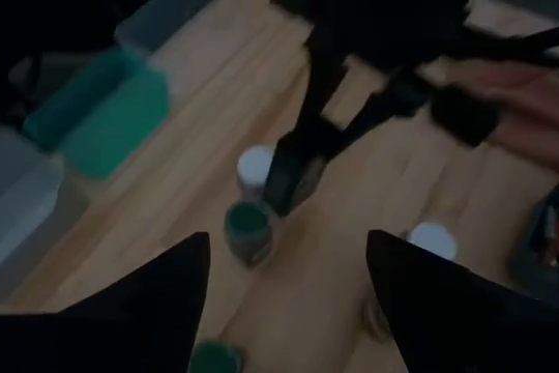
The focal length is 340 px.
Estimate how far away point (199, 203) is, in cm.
47.5
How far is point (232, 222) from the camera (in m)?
0.35
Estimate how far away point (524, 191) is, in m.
0.47
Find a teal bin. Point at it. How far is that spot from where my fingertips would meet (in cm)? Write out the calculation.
Where the fingertips would meet: at (290, 248), depth ≈ 11.0 cm
Teal bin: at (104, 113), depth ≈ 55.2 cm
Forward = object depth - fingertip depth = 55.2 - 11.0 = 44.2 cm
Right of the fingertips ≈ -26.7 cm
Down from the fingertips ≈ -14.5 cm
Distance = √(forward² + right² + down²) = √(44.2² + (-26.7)² + (-14.5)²) = 53.6 cm
